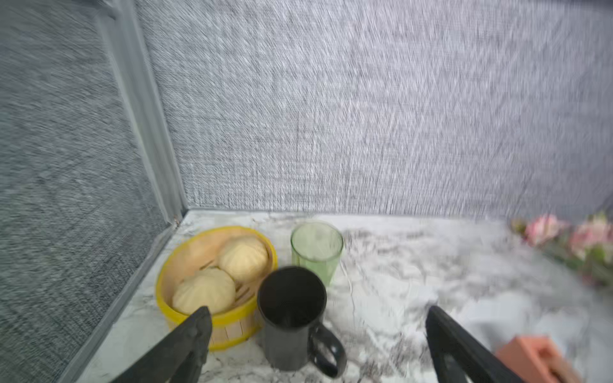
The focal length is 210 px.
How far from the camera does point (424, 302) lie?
361mm

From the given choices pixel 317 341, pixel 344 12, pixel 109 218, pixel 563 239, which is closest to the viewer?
pixel 317 341

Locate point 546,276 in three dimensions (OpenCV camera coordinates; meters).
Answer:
(0.471, 0.153, 0.432)

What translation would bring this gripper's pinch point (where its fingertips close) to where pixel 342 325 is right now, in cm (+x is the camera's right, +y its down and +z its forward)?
(4.3, 13.1, 22.3)

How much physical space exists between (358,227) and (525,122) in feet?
1.48

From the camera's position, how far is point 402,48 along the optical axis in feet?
1.38

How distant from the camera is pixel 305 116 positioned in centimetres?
47.0

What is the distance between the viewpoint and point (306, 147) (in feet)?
1.65

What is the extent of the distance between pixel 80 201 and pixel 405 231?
588 mm

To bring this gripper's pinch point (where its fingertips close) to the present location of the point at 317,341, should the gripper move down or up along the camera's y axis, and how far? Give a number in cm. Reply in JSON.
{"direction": "down", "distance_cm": 11.0}

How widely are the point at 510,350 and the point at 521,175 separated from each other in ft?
1.53

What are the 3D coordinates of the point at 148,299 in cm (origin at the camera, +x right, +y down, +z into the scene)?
(-24.7, 14.6, 32.0)

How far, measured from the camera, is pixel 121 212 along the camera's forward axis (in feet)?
1.25

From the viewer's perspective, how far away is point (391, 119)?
19.12 inches

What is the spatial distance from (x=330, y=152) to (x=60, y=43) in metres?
0.45

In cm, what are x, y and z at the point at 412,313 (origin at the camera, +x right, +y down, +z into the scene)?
(15.8, 17.7, 34.3)

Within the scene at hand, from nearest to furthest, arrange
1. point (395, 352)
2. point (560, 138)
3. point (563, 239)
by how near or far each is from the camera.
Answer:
point (395, 352)
point (563, 239)
point (560, 138)

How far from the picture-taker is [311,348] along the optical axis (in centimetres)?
25.2

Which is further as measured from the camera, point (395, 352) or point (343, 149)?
point (343, 149)

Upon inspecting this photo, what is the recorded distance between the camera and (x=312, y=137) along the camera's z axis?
492 mm

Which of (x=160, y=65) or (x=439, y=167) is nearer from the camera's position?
(x=160, y=65)

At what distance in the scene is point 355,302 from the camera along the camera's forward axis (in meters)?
0.35

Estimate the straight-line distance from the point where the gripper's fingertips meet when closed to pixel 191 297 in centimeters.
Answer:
23.2

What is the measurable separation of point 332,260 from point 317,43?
371mm

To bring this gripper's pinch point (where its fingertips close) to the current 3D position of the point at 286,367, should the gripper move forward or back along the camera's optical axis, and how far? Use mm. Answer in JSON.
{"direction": "forward", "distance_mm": 167}

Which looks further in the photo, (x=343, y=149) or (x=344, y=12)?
(x=343, y=149)

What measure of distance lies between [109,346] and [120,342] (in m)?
0.01
